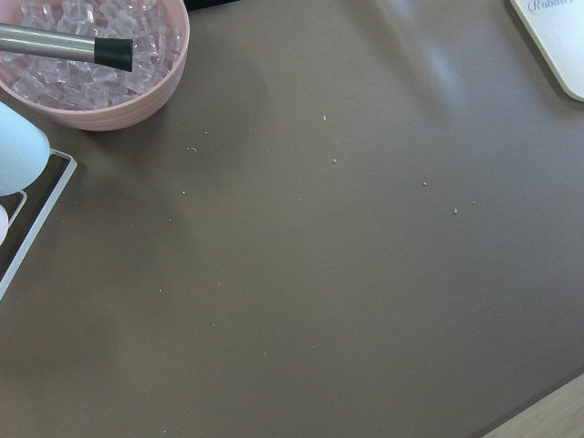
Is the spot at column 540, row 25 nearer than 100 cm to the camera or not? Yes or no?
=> yes
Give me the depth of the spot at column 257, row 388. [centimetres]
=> 41.7 cm
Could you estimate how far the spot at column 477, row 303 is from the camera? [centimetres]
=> 47.1 cm
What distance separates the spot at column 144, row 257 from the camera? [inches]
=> 17.4 in
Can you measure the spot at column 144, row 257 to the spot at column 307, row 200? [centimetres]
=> 18.7 cm
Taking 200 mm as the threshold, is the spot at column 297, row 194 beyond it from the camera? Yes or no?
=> yes
